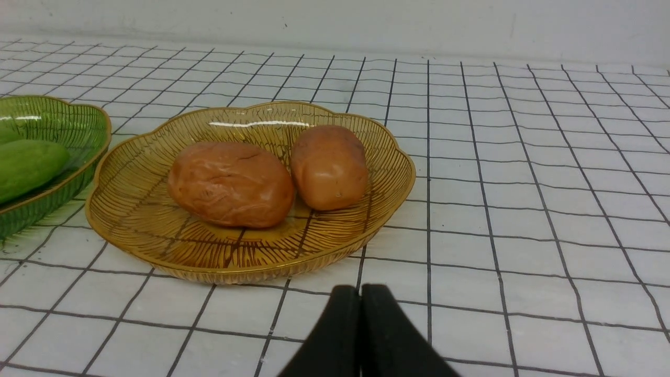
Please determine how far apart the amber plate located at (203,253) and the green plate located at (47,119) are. Close to 10.4 inches.
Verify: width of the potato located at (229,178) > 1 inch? Yes.
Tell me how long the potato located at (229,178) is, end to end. Estimated 3.6 inches.
